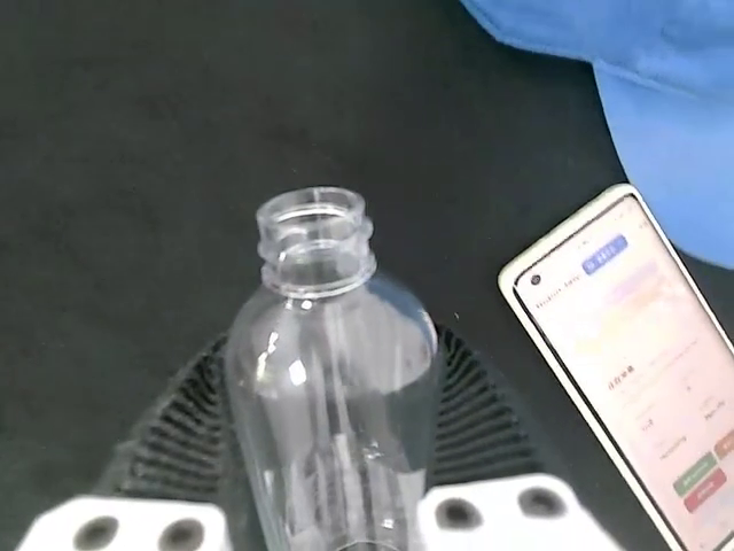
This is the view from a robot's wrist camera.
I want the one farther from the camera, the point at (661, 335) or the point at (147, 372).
point at (661, 335)
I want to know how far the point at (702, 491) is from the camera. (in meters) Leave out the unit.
0.224
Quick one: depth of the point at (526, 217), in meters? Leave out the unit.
0.212
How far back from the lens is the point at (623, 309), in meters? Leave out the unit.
0.217
